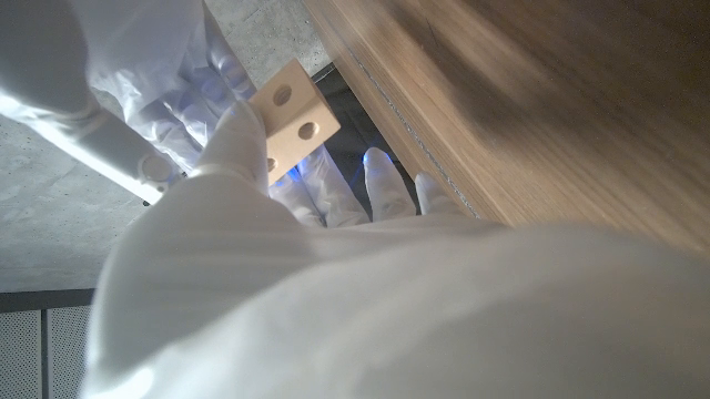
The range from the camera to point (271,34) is 713 millimetres.
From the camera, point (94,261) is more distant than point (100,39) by 987 millimetres.
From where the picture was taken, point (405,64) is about 259 millimetres away.
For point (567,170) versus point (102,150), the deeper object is point (567,170).
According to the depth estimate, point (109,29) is 122 millimetres from the camera.
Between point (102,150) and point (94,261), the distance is 1459 millimetres.
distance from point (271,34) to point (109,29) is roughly 708 millimetres
